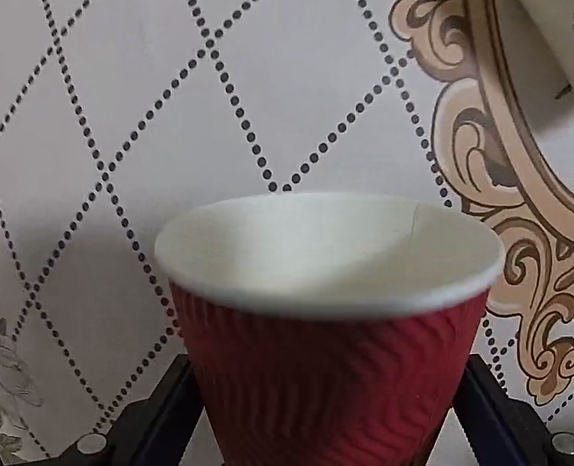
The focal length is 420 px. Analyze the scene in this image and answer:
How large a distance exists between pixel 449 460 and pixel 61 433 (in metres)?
0.190

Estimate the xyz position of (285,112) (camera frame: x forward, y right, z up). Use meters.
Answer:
(0.141, -0.001, 0.042)

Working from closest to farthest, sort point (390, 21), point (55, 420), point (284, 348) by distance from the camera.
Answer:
point (284, 348)
point (390, 21)
point (55, 420)

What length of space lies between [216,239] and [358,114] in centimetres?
6.6

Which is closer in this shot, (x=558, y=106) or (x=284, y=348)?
(x=284, y=348)

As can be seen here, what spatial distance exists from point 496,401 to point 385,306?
0.047 m

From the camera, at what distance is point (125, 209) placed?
0.148m

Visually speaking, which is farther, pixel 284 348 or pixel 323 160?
pixel 323 160

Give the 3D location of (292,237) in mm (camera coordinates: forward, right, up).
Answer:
(144, 2, -1)

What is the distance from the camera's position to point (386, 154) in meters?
0.142

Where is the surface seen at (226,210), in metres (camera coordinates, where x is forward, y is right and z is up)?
(0.145, -0.021, 0.008)

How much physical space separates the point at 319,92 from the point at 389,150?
3.2cm

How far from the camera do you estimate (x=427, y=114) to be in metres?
0.139

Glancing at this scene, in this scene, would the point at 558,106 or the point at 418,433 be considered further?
the point at 558,106

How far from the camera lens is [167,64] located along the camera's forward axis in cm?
13.8

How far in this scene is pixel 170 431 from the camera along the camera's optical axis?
0.085m

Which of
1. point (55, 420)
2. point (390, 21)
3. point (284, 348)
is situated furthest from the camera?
point (55, 420)

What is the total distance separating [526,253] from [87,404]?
20.1 cm

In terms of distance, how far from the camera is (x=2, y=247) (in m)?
0.151

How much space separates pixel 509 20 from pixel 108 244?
7.05 inches

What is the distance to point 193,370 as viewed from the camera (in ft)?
0.303

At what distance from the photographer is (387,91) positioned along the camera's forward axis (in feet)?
0.454

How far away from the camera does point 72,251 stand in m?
0.151
